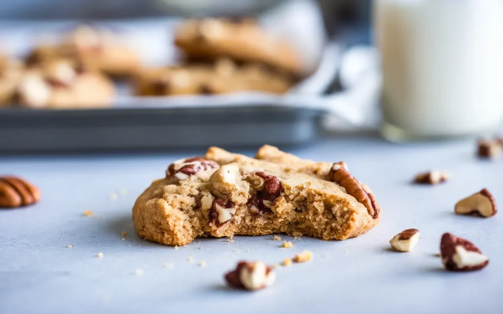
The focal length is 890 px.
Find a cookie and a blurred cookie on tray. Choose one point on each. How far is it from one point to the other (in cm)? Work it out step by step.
Cookie: pixel (253, 199), depth ~ 27.1 cm
Blurred cookie on tray: pixel (211, 79), depth ~ 43.0 cm
Gap across the image ~ 5.4 cm
Depth gap = 43.0 - 27.1 = 15.9 cm
Distance = sqrt(gap across the image**2 + depth gap**2) = sqrt(5.4**2 + 15.9**2) = 16.8 cm
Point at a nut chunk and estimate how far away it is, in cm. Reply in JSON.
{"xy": [251, 275], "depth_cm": 23.3}
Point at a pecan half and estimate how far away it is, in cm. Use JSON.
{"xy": [354, 189], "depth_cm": 27.1}
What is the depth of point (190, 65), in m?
0.462
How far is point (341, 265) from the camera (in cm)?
24.9
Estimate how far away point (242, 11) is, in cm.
60.9
